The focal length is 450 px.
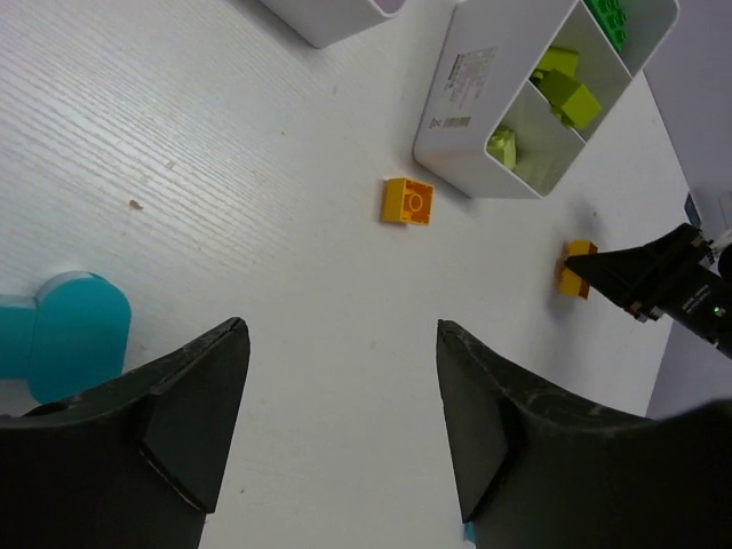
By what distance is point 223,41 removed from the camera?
25.9 cm

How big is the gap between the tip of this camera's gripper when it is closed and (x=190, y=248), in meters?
0.150

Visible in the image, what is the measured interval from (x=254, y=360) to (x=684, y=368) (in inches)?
33.04

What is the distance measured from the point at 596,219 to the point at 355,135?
391mm

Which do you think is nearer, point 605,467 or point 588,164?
point 605,467

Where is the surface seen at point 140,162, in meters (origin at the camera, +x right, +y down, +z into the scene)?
(-0.117, -0.062, 0.240)

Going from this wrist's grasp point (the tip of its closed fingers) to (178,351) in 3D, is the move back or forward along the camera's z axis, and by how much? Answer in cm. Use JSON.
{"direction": "back", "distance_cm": 3.9}

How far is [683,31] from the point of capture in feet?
1.745

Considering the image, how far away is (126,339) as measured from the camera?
0.717ft

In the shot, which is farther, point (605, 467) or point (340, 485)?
point (340, 485)

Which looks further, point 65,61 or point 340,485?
point 340,485

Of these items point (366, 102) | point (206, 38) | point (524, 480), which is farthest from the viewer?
point (366, 102)

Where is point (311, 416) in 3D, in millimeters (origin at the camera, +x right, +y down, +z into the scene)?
(-34, 102, 331)

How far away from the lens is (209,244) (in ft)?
0.883

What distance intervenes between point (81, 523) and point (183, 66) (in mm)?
245

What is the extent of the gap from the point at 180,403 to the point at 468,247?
0.358 metres

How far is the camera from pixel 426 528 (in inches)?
16.95

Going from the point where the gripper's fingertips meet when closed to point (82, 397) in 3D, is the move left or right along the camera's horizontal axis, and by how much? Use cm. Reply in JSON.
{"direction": "left", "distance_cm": 4.6}

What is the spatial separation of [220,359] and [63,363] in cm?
13.0

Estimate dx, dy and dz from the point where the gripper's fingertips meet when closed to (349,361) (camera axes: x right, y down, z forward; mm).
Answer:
(-1, 47, 197)

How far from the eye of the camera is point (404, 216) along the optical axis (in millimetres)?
345

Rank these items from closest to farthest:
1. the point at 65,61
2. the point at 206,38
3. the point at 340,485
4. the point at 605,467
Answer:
the point at 605,467 → the point at 65,61 → the point at 206,38 → the point at 340,485

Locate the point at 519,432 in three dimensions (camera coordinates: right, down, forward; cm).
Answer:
(2.6, 2.5, 7.2)

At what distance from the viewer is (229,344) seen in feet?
0.419

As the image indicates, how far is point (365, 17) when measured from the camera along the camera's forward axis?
0.815 ft

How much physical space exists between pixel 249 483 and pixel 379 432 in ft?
0.381

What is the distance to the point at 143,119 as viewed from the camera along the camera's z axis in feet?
0.783
